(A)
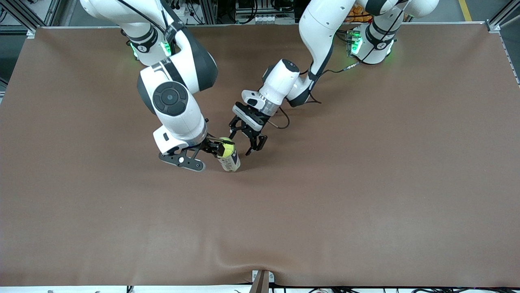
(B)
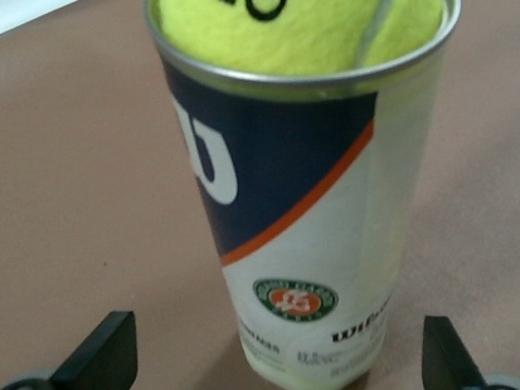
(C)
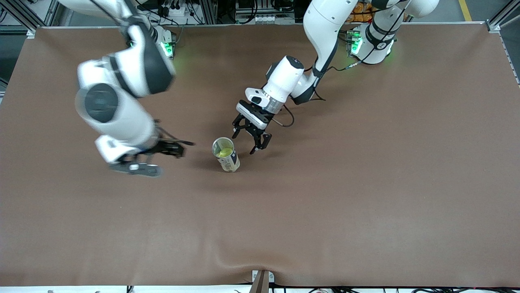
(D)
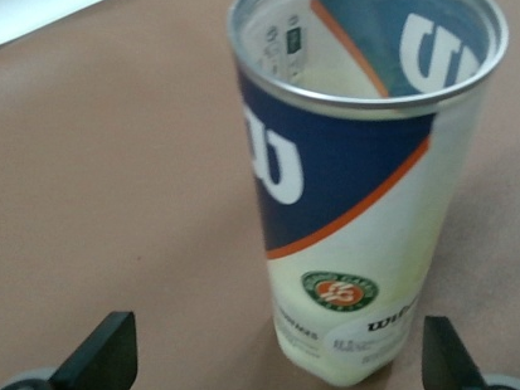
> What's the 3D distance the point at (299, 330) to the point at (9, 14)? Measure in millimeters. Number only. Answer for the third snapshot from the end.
518
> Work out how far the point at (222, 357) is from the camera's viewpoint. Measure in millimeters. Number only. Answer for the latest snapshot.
286
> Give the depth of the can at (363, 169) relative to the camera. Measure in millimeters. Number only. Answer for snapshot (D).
126
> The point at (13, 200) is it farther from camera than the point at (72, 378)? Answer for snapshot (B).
yes
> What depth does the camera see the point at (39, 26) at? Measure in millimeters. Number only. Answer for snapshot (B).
504
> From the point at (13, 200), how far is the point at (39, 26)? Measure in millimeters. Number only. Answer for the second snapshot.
232
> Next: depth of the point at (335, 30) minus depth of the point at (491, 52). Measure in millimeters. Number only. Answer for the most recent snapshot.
42
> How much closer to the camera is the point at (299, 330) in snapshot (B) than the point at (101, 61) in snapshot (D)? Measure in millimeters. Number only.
290
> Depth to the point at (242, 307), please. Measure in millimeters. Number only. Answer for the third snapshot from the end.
193
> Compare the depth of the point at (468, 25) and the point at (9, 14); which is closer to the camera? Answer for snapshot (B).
point at (468, 25)
